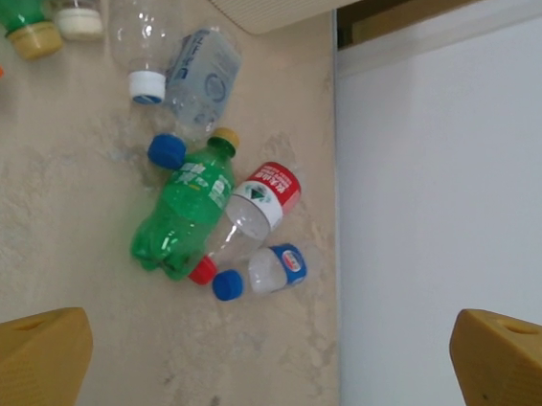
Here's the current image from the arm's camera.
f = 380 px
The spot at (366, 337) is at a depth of 0.683 metres.
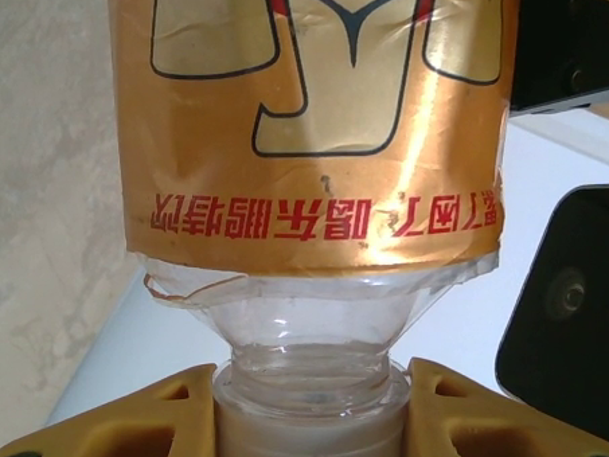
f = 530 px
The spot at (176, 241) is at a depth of 0.066 metres.
